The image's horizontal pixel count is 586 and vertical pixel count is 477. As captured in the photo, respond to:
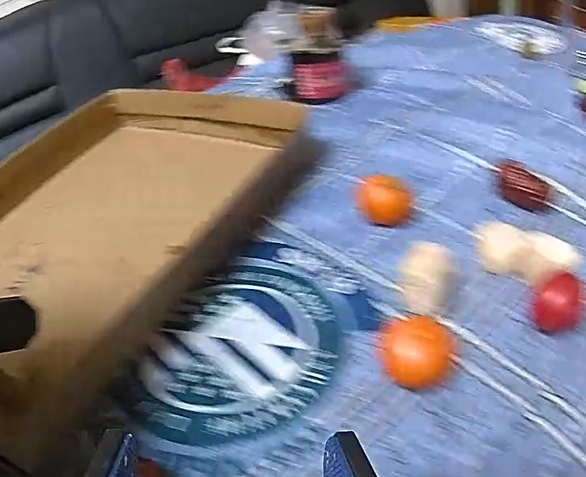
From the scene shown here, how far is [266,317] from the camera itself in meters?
0.249

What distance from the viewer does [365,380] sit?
213 mm

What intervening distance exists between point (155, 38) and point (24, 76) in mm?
333

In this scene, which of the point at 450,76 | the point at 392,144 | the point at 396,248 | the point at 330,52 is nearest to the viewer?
the point at 396,248

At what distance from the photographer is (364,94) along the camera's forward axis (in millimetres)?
460

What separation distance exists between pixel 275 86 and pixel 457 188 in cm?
23.2

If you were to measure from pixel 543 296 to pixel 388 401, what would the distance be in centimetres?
9.3

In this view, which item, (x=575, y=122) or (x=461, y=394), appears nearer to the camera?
(x=461, y=394)

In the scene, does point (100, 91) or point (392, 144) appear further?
point (100, 91)

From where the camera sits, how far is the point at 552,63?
1.690 ft

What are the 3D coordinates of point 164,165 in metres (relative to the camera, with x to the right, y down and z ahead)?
(-0.099, -0.059, 0.373)

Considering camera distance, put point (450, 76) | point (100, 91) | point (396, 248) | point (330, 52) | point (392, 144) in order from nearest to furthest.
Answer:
point (396, 248), point (392, 144), point (330, 52), point (450, 76), point (100, 91)

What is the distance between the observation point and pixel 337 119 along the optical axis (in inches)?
16.53

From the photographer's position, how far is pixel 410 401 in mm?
202

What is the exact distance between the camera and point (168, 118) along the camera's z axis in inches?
16.36

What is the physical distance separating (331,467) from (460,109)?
1.238 feet

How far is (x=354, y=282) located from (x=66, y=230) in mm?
199

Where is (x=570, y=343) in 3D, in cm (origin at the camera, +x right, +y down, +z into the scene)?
(14.2, 4.6, 21.5)

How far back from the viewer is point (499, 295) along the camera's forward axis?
245mm

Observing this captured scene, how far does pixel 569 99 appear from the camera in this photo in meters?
0.435

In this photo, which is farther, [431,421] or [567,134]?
[567,134]

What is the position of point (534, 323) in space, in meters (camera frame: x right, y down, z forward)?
(0.125, 0.038, 0.227)

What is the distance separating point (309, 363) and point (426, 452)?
0.228ft
